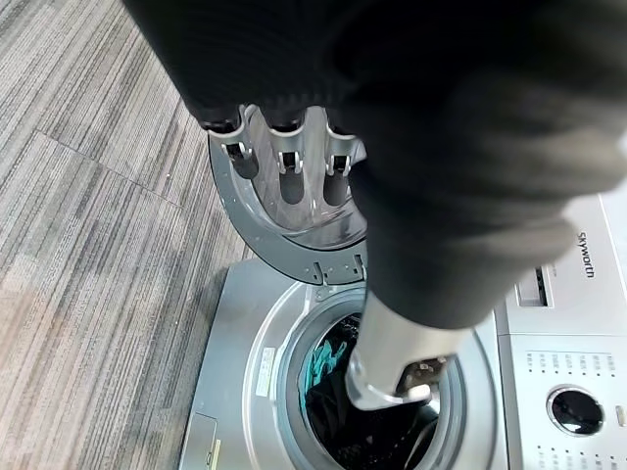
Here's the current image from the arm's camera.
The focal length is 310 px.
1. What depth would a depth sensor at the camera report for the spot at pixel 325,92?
2.6 in
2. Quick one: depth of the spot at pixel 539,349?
15.4 in
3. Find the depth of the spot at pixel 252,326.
25.7 in
